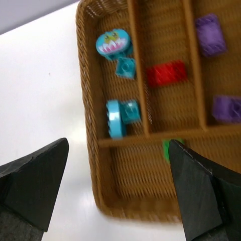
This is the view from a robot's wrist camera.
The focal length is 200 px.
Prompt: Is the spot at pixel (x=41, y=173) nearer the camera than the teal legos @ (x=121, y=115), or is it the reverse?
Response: The spot at pixel (x=41, y=173) is closest.

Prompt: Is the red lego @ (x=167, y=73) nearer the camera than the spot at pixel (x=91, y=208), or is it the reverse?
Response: The red lego @ (x=167, y=73) is closest.

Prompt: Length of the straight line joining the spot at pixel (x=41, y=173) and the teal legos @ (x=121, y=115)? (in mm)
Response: 252 millimeters or so.

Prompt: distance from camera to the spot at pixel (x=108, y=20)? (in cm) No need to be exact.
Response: 39 centimeters.

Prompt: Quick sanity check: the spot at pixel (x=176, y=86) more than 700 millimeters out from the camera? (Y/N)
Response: N.

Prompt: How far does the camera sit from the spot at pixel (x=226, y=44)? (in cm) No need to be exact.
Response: Somewhere near 32 centimeters.

